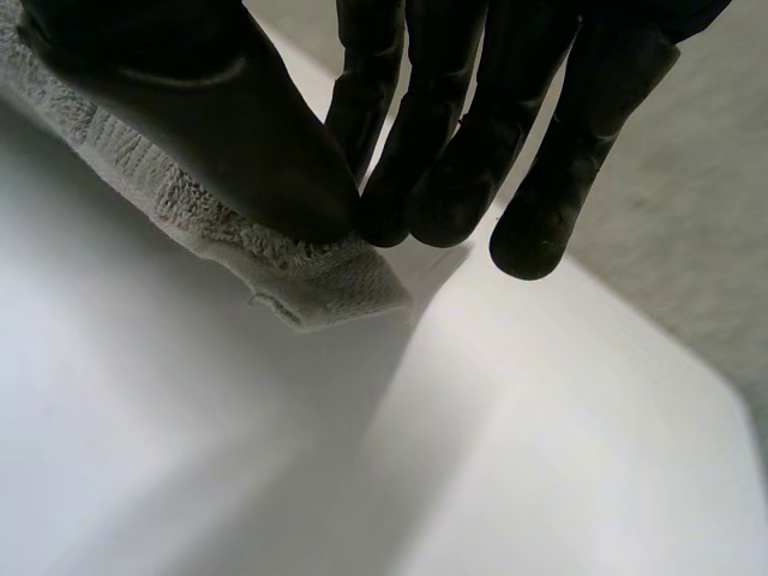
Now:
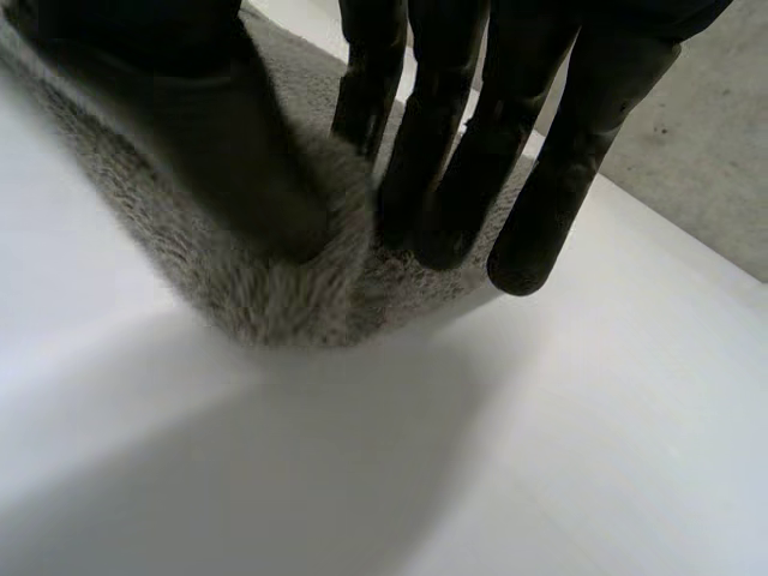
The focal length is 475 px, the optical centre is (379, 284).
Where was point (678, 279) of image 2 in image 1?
[474, 259]
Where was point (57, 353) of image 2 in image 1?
out of view
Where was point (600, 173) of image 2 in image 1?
hidden
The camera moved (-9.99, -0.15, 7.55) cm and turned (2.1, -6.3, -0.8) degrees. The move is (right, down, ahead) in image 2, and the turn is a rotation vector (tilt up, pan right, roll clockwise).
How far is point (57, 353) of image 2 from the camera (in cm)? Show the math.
Match in image 1: out of view, so can't triangulate
Estimated depth ≈ 12.7 cm
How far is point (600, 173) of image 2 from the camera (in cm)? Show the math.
Match in image 1: hidden, so can't triangulate
Estimated depth ≈ 60.4 cm
